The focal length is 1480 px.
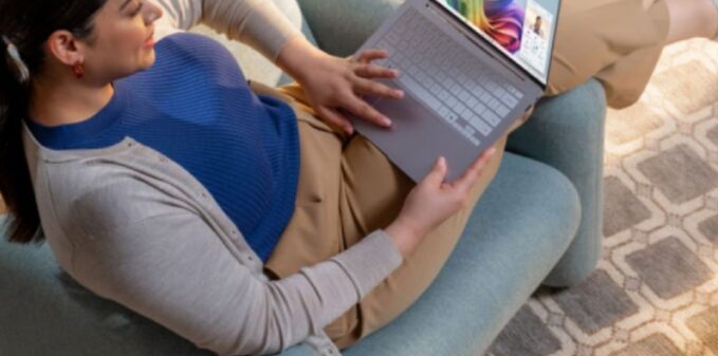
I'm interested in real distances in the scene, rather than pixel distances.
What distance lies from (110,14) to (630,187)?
1.40 meters

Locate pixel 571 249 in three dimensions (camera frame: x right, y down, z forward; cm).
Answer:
(38, 13, 265)

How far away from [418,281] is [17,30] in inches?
28.8

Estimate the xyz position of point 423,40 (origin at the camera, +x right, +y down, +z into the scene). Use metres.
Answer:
(0.10, -0.22, 2.34)

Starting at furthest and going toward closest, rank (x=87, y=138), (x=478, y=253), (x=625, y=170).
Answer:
1. (x=625, y=170)
2. (x=478, y=253)
3. (x=87, y=138)

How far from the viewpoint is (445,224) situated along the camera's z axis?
7.38 feet

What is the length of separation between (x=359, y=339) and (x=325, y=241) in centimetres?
16

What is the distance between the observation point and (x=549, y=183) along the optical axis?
2.41 meters

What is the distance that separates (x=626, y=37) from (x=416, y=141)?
44 centimetres

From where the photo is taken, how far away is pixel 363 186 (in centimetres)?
225

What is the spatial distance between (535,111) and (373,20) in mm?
317

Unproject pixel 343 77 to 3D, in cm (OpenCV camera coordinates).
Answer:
(-2, -15, 228)

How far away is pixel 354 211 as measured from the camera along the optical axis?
2242mm

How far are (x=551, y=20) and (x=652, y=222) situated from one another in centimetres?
83

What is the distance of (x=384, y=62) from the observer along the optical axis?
2.33 m

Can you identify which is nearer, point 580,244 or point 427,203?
point 427,203

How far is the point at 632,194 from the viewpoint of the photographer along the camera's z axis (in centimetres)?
293

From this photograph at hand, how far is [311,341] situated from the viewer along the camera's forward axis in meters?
2.06

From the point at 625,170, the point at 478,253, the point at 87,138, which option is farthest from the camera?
the point at 625,170

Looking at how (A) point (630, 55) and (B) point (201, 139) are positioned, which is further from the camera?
(A) point (630, 55)

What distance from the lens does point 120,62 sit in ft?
6.19

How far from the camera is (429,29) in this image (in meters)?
2.35
